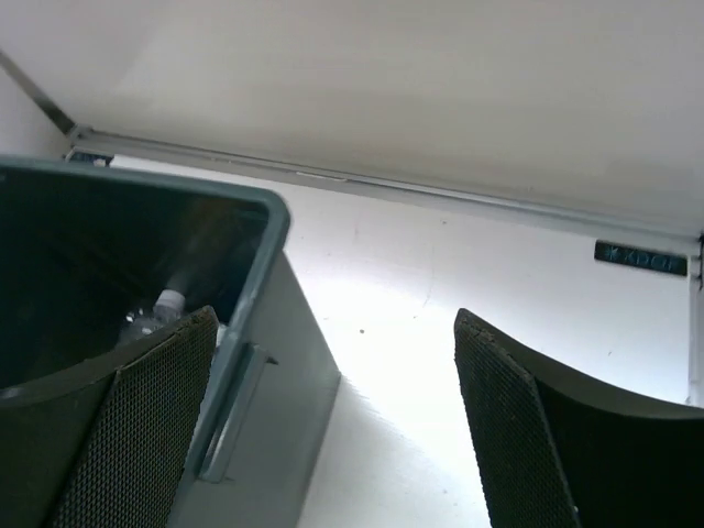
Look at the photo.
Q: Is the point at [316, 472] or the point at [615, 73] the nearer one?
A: the point at [615, 73]
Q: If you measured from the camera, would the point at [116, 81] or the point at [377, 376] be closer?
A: the point at [377, 376]
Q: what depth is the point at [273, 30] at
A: 52.3 centimeters
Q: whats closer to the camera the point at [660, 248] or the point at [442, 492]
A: the point at [442, 492]
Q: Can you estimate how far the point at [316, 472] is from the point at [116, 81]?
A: 70.4 centimeters
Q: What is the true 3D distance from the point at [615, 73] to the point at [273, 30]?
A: 38.5 centimeters
